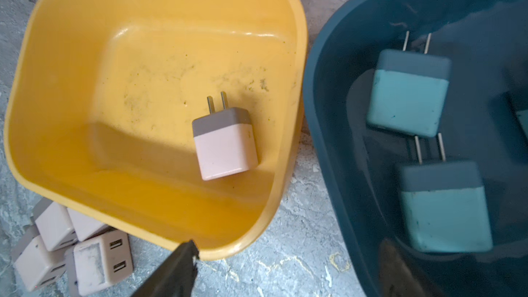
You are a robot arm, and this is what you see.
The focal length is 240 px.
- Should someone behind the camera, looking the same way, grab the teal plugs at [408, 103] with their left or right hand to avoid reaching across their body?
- Right.
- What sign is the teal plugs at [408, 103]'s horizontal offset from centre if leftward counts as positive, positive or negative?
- Negative.
